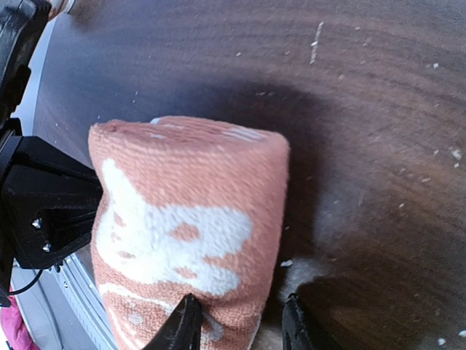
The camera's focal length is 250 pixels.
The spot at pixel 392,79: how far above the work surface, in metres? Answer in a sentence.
Relative to the work surface, the height of the spot at pixel 392,79 is 0.000 m.

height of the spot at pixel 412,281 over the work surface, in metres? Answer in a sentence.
Measured up from the work surface, the spot at pixel 412,281 is at 0.000 m.

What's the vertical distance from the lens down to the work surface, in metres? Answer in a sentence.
The camera is 0.088 m above the work surface.

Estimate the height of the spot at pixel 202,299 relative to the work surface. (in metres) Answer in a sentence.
Relative to the work surface, the height of the spot at pixel 202,299 is 0.030 m.

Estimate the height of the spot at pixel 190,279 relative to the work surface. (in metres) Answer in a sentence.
The spot at pixel 190,279 is 0.033 m above the work surface.

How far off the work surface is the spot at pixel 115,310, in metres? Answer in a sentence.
Relative to the work surface, the height of the spot at pixel 115,310 is 0.047 m.

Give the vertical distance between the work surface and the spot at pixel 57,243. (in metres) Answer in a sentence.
Measured up from the work surface, the spot at pixel 57,243 is at 0.053 m.

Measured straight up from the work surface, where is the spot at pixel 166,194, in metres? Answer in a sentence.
Measured up from the work surface, the spot at pixel 166,194 is at 0.038 m.

